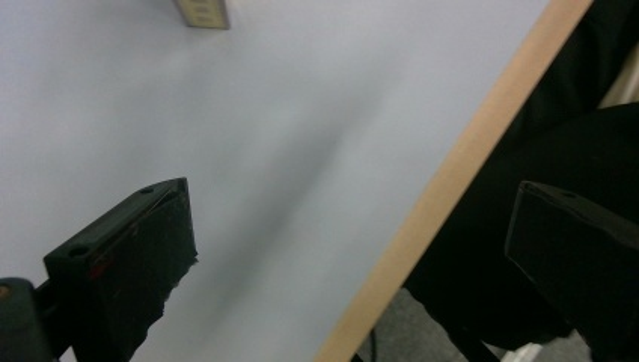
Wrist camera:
* **more remote of the spot at pixel column 226, row 139 and the spot at pixel column 556, row 95:** the spot at pixel column 556, row 95
* **distance camera to the spot at pixel column 571, row 311:** 7.3 centimetres
* **range to the spot at pixel column 291, row 272:** 19.4 centimetres
* **direct distance the spot at pixel column 571, row 311–the spot at pixel column 510, row 26:** 18.7 centimetres
